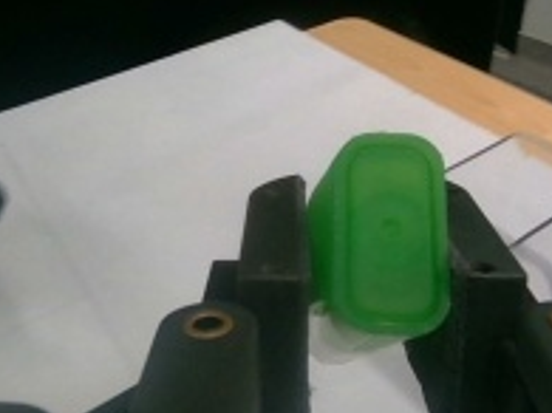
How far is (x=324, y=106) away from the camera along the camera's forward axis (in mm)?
495

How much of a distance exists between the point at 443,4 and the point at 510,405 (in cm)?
141.1

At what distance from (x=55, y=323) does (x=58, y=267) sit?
4.5 cm

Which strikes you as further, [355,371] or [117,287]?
[117,287]

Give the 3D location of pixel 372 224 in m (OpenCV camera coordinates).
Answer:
(0.013, 0.002, 0.084)

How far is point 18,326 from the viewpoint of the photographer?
1.115 ft

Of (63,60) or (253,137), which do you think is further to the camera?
(63,60)

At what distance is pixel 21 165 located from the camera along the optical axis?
459 millimetres

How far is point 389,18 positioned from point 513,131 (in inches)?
36.05

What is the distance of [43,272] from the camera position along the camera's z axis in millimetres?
372

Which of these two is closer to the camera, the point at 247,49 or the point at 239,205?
the point at 239,205

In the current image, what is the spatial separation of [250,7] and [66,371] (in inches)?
33.14

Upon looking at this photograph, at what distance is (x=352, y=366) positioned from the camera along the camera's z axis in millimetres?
301

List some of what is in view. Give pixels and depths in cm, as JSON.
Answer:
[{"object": "green cap", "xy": [386, 236], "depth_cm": 8.3}]

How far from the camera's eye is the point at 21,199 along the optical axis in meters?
0.428

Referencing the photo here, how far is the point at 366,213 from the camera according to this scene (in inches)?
3.31

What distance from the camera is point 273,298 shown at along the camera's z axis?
0.076m

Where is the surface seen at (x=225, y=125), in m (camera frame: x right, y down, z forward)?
(-0.039, -0.063, 0.482)
